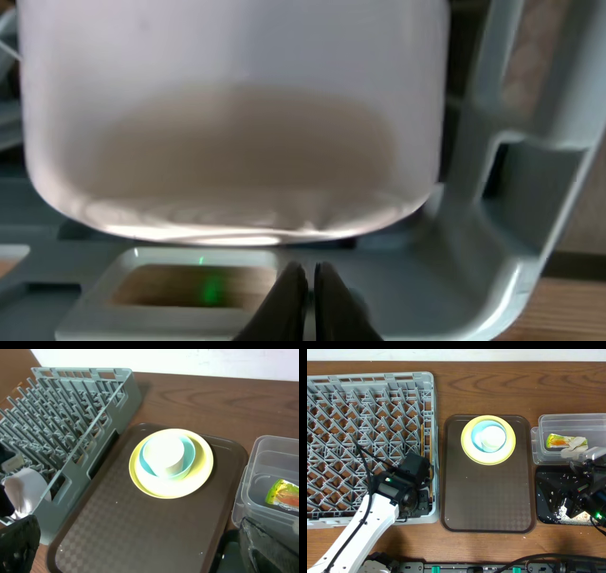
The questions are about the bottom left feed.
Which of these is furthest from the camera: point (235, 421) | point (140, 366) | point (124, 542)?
point (140, 366)

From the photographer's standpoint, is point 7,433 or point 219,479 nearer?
point 219,479

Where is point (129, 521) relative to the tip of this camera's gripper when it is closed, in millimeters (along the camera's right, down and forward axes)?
(-35, 89, 313)

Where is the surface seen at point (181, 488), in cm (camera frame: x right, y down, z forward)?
(6.5, 5.5, 41.9)

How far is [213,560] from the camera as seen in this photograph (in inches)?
13.30

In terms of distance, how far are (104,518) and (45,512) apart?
119mm

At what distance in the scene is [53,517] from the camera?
0.41 m

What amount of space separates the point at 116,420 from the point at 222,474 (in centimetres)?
28.1

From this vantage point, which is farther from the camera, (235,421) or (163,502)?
(235,421)

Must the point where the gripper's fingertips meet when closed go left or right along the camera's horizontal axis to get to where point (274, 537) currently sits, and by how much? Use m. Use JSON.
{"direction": "right", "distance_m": 0.052}

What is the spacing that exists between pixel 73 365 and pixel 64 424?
0.41 m

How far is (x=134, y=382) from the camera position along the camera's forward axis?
540 millimetres

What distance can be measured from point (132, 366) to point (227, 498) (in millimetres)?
568

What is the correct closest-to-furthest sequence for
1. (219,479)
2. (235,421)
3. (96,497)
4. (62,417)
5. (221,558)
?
(221,558)
(219,479)
(96,497)
(235,421)
(62,417)

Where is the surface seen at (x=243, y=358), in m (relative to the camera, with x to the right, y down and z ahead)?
(0.245, -0.268, 0.541)

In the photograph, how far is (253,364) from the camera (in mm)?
541

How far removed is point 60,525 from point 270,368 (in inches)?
24.98

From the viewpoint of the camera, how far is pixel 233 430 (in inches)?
19.04

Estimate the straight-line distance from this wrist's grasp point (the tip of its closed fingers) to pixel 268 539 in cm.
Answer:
5.4

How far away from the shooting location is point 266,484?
389 mm

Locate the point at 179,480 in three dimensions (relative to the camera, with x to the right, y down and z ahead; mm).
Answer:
(62, 41, 424)

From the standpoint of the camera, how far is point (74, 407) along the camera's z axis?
0.63 m

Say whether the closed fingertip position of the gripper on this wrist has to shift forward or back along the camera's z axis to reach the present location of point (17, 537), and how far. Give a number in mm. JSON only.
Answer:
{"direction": "back", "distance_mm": 19}

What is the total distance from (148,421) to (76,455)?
0.23 m

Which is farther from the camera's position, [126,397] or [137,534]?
[126,397]

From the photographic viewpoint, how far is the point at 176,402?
0.58 m

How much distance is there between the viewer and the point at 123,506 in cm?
43.0
